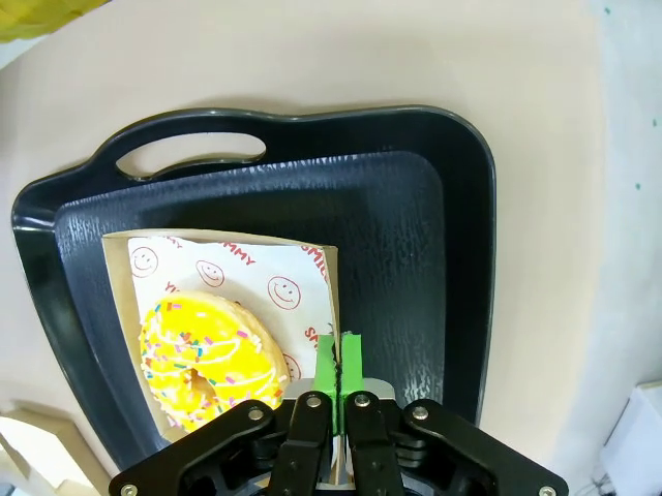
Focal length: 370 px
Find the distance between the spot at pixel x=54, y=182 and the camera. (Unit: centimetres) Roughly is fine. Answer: around 17 cm
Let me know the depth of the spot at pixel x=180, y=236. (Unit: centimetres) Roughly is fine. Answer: around 16 cm
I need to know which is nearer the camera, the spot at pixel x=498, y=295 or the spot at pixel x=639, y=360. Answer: the spot at pixel x=498, y=295
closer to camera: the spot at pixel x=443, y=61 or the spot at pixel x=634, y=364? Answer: the spot at pixel x=443, y=61
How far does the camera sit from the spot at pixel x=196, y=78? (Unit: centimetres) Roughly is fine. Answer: around 17 cm
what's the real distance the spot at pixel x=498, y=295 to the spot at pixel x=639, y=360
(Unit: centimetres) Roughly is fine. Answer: around 161 cm
